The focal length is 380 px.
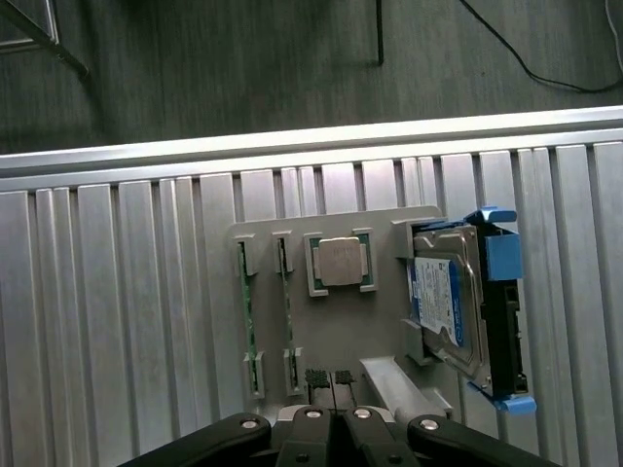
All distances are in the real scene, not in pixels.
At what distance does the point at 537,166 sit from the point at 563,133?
44mm

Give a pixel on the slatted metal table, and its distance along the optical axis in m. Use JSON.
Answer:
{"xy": [118, 322], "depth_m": 0.368}

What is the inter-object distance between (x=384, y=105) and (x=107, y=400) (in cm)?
115.0

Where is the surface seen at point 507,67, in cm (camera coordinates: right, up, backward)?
(66.5, 57.6, -128.1)

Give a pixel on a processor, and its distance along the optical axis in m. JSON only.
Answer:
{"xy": [340, 261], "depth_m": 0.355}

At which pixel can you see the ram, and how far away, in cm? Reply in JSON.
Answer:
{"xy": [249, 314], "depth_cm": 34.9}

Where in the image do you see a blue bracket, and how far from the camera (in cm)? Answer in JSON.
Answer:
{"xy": [501, 257], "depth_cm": 22.0}

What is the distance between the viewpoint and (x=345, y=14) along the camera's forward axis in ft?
4.136

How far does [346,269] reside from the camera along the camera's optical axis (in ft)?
1.163

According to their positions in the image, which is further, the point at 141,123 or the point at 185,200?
the point at 141,123

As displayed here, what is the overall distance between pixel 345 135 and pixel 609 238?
29.1cm

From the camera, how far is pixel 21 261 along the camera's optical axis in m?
0.366

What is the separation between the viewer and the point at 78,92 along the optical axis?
120.2cm

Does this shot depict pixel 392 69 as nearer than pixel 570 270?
No

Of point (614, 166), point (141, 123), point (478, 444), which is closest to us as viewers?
point (478, 444)

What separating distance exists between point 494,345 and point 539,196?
232 millimetres

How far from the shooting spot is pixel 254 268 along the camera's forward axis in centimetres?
35.7

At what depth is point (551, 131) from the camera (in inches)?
15.38

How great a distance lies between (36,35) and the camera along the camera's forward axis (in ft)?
3.247

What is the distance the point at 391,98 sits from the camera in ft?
4.113

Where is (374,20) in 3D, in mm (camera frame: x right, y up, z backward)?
(211, 722, -1264)

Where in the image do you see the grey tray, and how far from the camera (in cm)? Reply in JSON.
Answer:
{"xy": [384, 229], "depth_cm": 37.2}

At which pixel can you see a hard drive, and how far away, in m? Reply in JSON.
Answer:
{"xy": [443, 306], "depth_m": 0.282}
